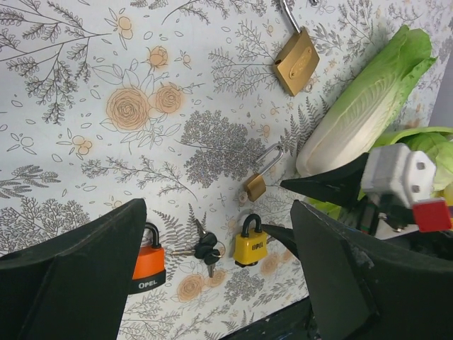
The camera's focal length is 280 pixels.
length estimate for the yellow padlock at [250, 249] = 6.9 centimetres.
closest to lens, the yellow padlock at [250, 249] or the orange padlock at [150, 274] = The orange padlock.
